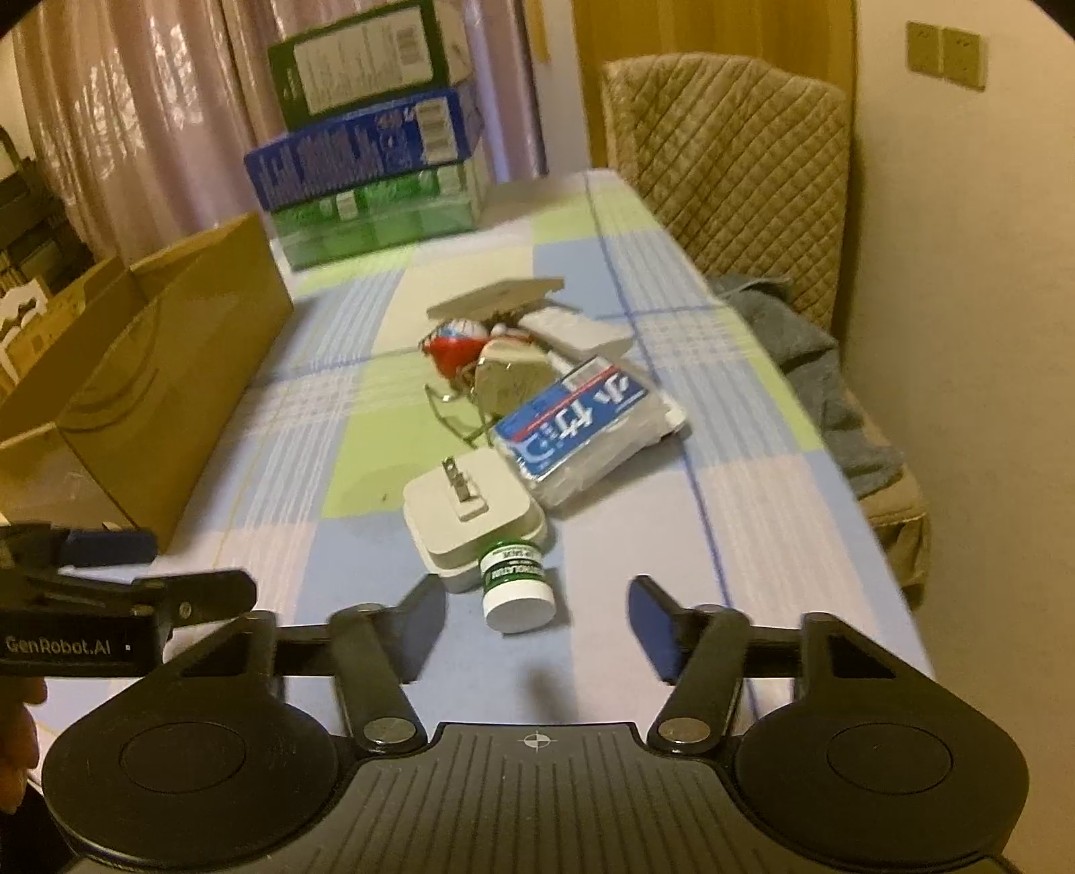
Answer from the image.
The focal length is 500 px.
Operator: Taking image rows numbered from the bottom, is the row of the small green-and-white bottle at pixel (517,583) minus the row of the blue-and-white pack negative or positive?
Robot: negative
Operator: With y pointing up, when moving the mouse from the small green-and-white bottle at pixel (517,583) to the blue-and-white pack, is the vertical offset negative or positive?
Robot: positive
